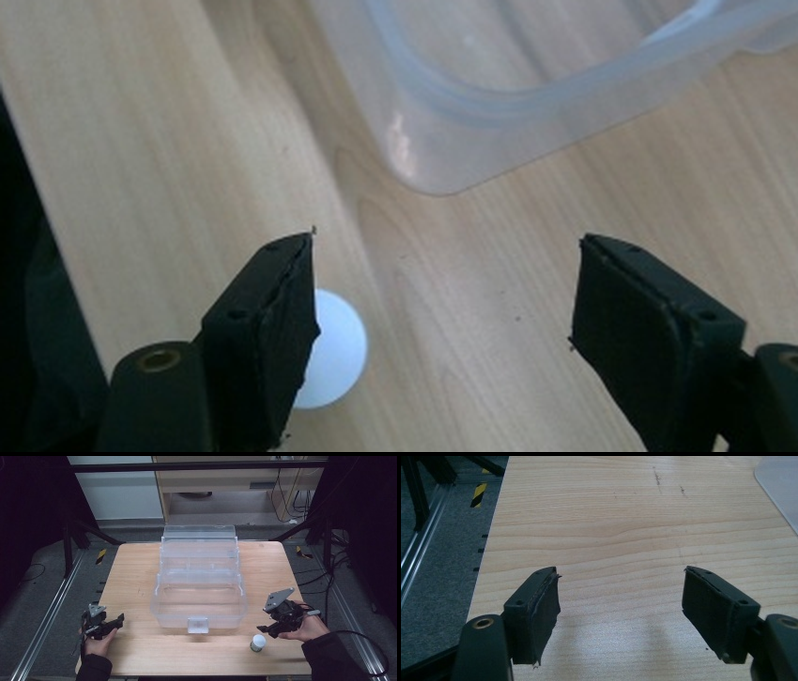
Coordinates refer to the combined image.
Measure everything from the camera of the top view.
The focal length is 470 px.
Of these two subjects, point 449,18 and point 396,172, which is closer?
point 396,172

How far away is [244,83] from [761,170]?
0.279 meters

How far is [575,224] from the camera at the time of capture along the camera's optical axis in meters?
0.236

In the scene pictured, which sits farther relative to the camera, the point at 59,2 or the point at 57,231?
the point at 59,2

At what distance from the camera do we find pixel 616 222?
0.238 meters

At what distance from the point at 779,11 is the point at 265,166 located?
211 mm

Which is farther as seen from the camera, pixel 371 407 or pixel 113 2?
pixel 113 2

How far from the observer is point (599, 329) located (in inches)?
3.60

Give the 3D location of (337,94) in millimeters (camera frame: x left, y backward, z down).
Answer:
(31, -240, -66)

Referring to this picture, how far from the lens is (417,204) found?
0.755 ft

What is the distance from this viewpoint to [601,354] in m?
0.090

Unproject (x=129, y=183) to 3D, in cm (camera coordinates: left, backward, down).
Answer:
(12.6, -22.0, -2.0)

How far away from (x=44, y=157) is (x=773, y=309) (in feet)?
1.193

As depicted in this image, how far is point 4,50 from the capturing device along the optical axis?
230mm

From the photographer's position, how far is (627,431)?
21.4 cm

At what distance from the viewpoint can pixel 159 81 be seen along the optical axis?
233mm

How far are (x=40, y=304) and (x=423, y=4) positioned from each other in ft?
0.905
